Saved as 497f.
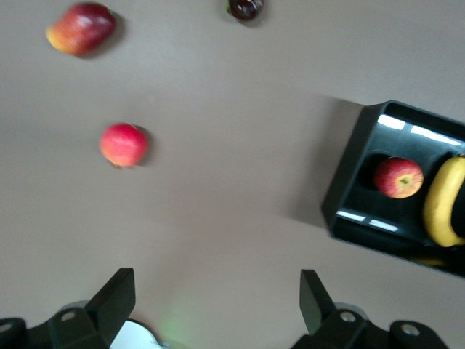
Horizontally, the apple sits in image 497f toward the right.
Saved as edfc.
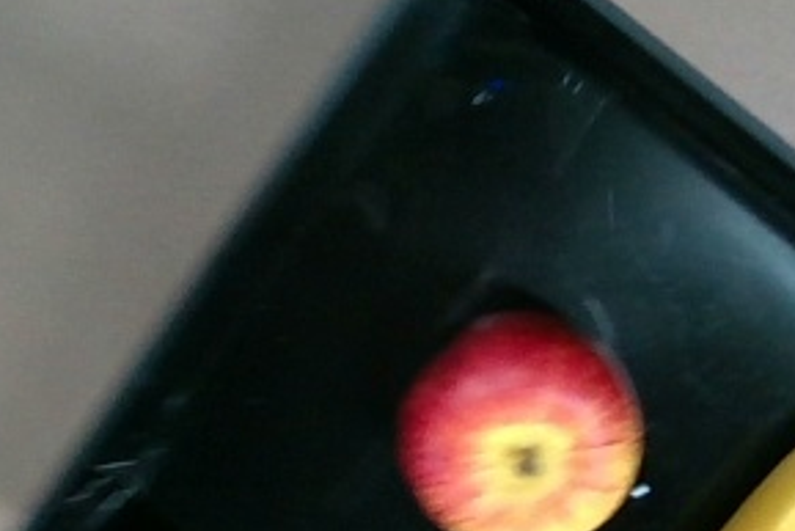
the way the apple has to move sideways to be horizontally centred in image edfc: left.
